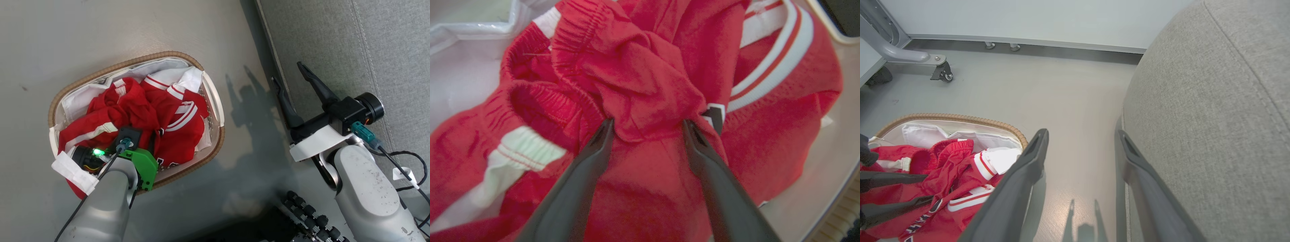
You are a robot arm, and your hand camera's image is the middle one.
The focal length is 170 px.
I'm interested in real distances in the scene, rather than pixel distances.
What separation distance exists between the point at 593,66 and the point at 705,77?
0.069 m

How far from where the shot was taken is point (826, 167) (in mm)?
113

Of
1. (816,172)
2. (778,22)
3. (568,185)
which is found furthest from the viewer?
(816,172)

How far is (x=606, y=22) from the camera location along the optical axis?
3.69 inches

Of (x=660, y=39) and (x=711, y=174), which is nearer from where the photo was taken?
(x=711, y=174)

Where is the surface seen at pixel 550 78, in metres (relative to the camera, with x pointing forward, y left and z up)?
(0.110, 0.063, 0.028)

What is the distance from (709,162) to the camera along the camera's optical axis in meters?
0.075

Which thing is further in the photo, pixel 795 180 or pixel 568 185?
pixel 795 180

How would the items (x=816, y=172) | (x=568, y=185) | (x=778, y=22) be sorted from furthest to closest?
(x=816, y=172) > (x=778, y=22) > (x=568, y=185)

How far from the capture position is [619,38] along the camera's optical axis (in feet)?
0.303

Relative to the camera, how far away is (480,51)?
3.91 inches

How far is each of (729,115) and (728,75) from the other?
25 mm

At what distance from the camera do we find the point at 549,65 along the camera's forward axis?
0.108m

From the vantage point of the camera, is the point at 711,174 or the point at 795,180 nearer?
the point at 711,174

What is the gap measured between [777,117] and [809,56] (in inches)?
1.47

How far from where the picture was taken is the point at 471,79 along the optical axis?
0.336 feet

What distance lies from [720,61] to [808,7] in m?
0.088

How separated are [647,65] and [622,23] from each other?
0.030 meters

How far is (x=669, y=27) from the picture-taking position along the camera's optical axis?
0.093 m

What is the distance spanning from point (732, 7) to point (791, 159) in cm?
9.8

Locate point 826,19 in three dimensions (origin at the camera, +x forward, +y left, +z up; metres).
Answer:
(0.106, -0.127, 0.070)

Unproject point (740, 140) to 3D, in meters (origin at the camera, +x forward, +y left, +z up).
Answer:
(0.107, -0.061, -0.012)

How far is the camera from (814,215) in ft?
0.332
